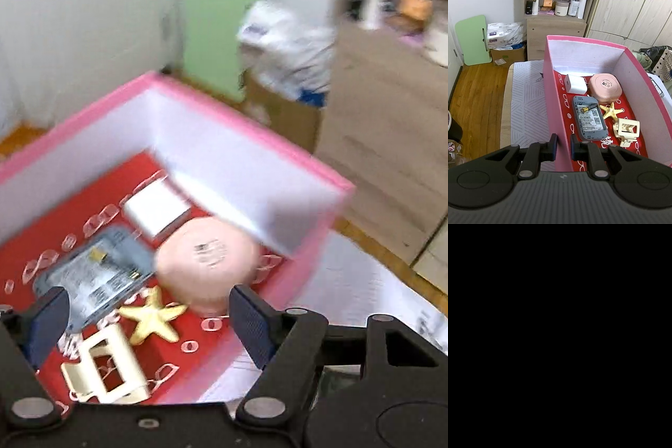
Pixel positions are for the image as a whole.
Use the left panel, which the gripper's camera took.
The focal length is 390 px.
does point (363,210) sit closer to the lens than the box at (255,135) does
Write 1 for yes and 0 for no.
0
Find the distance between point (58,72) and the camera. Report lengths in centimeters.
130.5 cm
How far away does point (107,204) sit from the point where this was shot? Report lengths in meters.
0.344 m
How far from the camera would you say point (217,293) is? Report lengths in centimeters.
28.6 cm
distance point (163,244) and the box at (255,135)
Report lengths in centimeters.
11.2 cm
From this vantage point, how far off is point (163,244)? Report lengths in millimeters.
315 mm
